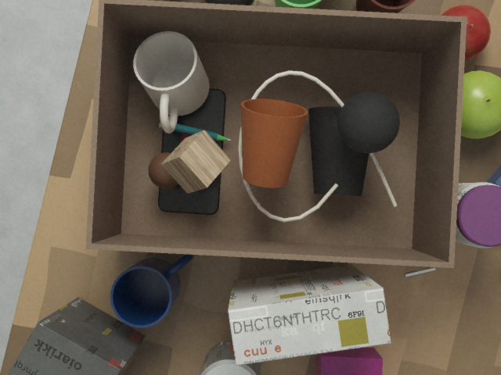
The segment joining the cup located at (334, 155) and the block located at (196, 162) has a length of 16.4 cm.
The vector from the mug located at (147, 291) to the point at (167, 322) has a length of 4.7 cm.
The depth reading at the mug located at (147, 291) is 89.5 cm.
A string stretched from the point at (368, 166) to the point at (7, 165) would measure 92.8 cm.
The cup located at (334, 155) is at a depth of 82.3 cm.
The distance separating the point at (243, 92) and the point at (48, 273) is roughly 33.8 cm.
